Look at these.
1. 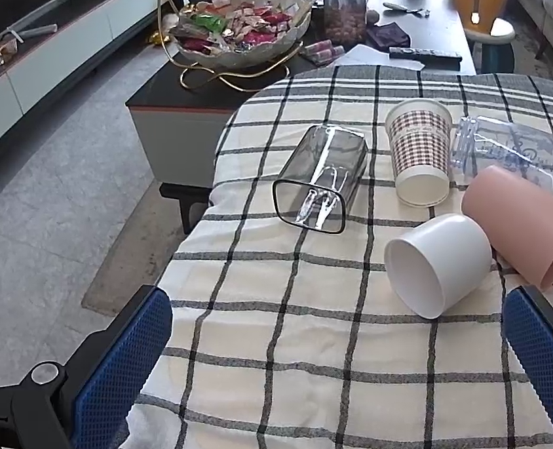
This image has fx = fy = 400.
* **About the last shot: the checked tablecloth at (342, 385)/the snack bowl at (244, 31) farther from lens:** The snack bowl.
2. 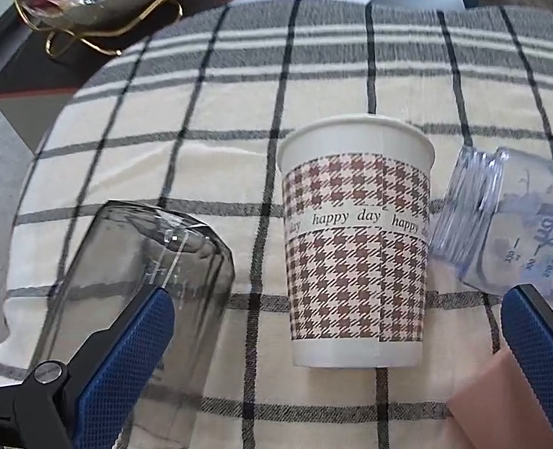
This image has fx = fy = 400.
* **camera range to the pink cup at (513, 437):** 107 mm.
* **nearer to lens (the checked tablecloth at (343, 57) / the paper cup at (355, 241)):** The paper cup.
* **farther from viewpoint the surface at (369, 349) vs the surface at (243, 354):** The surface at (243, 354).
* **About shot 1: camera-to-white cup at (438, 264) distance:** 258 mm.
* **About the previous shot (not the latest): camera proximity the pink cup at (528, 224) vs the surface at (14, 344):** The pink cup at (528, 224).
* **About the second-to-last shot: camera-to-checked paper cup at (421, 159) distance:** 344 mm.
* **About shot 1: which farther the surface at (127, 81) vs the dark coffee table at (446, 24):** The surface at (127, 81).
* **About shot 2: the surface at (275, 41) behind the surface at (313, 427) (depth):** 122 mm.
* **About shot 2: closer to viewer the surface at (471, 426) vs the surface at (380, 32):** The surface at (471, 426).
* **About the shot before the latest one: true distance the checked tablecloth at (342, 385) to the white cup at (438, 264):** 110 mm.
